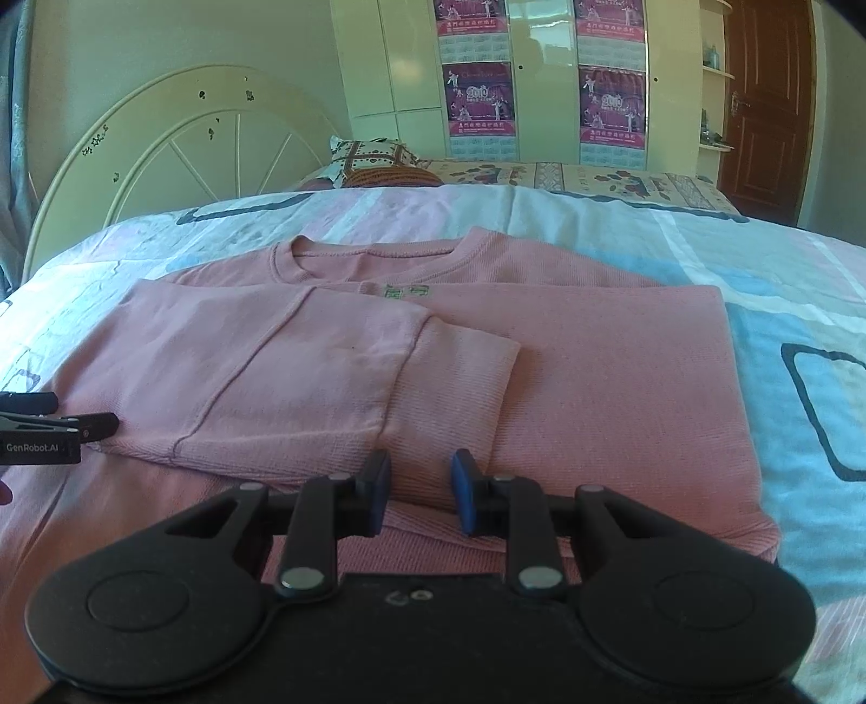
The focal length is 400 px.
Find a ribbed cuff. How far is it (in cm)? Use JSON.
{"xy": [449, 389], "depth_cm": 19.0}
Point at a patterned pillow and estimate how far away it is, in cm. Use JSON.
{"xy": [350, 157], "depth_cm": 144.5}
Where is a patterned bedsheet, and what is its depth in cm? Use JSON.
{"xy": [596, 182], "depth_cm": 135.2}
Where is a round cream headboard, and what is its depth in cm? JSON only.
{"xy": [203, 135], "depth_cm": 108.2}
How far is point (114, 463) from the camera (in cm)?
18.3
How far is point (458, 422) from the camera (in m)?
0.177
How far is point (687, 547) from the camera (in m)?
0.057
